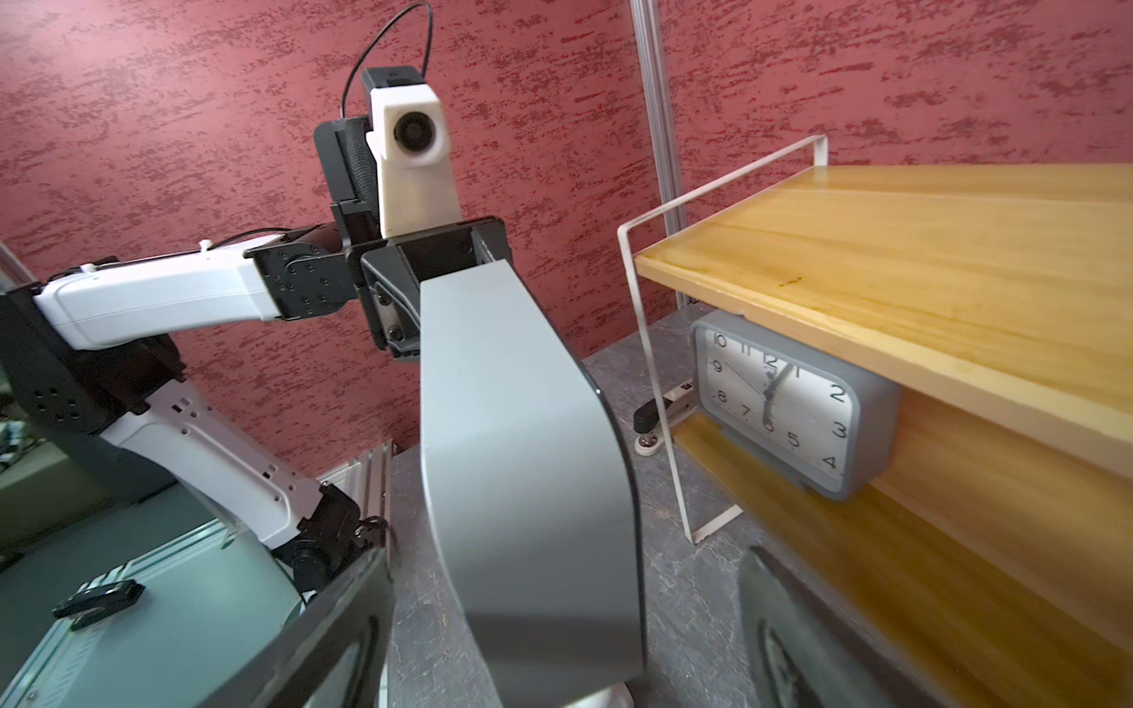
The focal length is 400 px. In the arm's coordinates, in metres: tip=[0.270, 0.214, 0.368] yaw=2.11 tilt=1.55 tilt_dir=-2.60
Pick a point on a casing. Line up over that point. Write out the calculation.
Casing: pixel (527, 459)
Where the gripper would land: (562, 573)
Error right in the picture ~ 0.002 m
Error up in the picture ~ 0.001 m
Picture right, in the arm's axes = (cos(yaw), sin(yaw)) = (cos(2.11), sin(2.11)) = (-0.513, 0.858)
Picture up, in the arm's axes = (-sin(yaw), cos(yaw)) = (-0.858, -0.513)
Move = error right * picture right + error up * picture up = 0.002 * (-0.513, 0.858) + 0.001 * (-0.858, -0.513) = (-0.002, 0.001) m
New position = tip + move = (0.270, 0.214) + (-0.002, 0.001) = (0.268, 0.215) m
Distance to move = sqrt((-0.002)**2 + 0.001**2) = 0.002 m
Lined up before the move (within 0.02 m)? 0.002 < 0.02, so yes
